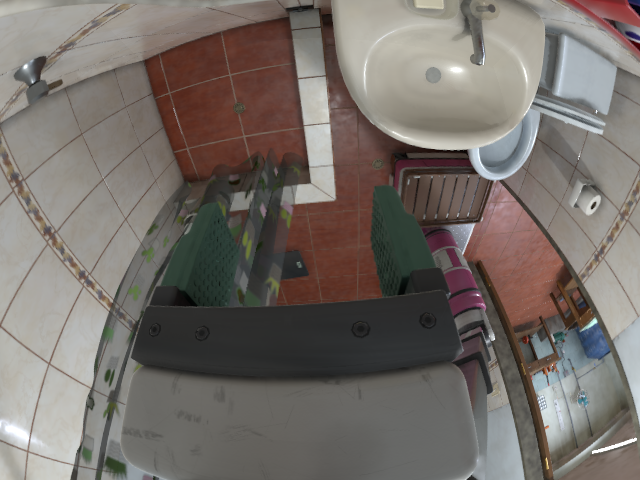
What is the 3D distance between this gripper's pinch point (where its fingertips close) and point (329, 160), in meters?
1.029

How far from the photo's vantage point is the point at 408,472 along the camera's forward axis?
1.37 inches

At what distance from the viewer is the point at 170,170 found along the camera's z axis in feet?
3.908

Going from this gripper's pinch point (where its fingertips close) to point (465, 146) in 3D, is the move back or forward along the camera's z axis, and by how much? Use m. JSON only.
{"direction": "forward", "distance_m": 0.352}

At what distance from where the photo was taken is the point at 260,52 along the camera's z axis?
2.956 ft

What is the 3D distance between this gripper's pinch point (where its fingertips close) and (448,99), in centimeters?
59.6

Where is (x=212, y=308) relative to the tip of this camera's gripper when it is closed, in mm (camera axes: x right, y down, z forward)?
(-21, 29, -62)

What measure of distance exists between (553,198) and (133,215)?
193.2 cm

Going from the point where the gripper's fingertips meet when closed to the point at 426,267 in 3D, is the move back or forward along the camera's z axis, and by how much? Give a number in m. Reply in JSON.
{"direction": "back", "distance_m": 0.051}

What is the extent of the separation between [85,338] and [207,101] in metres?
1.136

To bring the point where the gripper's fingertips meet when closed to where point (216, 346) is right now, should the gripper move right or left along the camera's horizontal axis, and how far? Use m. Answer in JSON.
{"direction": "left", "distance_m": 0.017}

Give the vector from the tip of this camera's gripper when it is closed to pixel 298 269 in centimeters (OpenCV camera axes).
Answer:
(-15.4, 23.5, 182.5)

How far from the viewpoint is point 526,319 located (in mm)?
3130

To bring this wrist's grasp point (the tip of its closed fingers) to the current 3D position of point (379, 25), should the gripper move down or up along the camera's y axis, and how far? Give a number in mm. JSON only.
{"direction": "up", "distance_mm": 359}

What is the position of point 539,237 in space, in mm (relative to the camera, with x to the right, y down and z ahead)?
(2092, -24, 1819)

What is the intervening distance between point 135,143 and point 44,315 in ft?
2.656

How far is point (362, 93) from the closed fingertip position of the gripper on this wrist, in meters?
0.398

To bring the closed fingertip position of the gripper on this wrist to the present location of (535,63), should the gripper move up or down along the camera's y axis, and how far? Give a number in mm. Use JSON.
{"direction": "up", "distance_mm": 375}

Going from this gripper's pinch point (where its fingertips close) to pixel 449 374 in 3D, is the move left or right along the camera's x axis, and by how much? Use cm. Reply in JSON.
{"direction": "right", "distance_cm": 4.1}

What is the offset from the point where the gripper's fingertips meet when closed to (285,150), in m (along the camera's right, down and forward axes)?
(-0.166, -0.450, 1.123)
